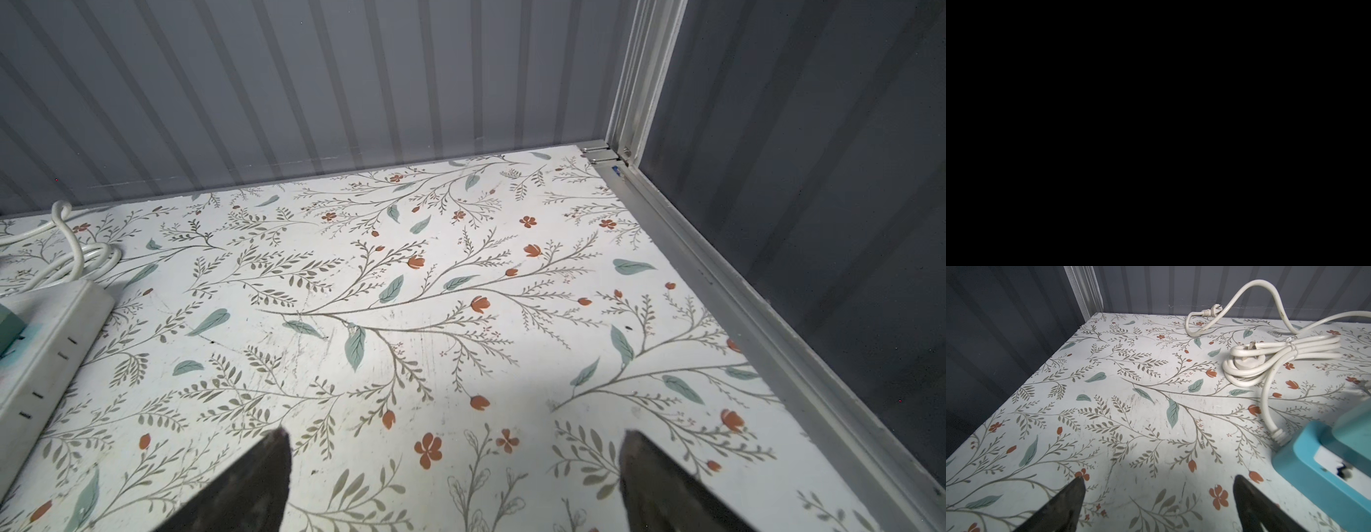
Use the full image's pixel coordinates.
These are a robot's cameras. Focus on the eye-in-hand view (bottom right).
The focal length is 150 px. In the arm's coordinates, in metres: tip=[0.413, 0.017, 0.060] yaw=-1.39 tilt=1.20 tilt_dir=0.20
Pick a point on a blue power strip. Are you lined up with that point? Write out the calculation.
Blue power strip: at (1305, 466)
Going straight down, the gripper lands at: (1161, 501)
Gap right in the picture ≈ 0.114 m
Gap up in the picture ≈ 0.015 m
Picture right, in the arm's axes = (cos(yaw), sin(yaw)) = (cos(-1.39), sin(-1.39)) = (0.180, -0.984)
Picture up, in the arm's axes = (-sin(yaw), cos(yaw)) = (0.984, 0.180)
Move = gap right × picture right + gap up × picture up = 0.114 × (0.180, -0.984) + 0.015 × (0.984, 0.180) = (0.035, -0.109) m
New position = tip + move = (0.413, 0.017) + (0.035, -0.109) = (0.448, -0.092) m
Length of the move = √(0.035² + (-0.109)²) = 0.114 m
Lined up (within 0.02 m)? 0.114 ≥ 0.02, so no
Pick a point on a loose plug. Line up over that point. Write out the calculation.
Loose plug: at (1282, 310)
Going straight down, the gripper lands at: (1161, 501)
Gap right in the picture ≈ 0.196 m
Gap up in the picture ≈ 0.223 m
Picture right, in the arm's axes = (cos(yaw), sin(yaw)) = (cos(-1.39), sin(-1.39)) = (0.180, -0.984)
Picture up, in the arm's axes = (-sin(yaw), cos(yaw)) = (0.984, 0.180)
Move = gap right × picture right + gap up × picture up = 0.196 × (0.180, -0.984) + 0.223 × (0.984, 0.180) = (0.255, -0.153) m
New position = tip + move = (0.413, 0.017) + (0.255, -0.153) = (0.668, -0.136) m
Length of the move = √(0.255² + (-0.153)²) = 0.297 m
Lined up before moving (within 0.02 m)? 0.297 ≥ 0.02, so no
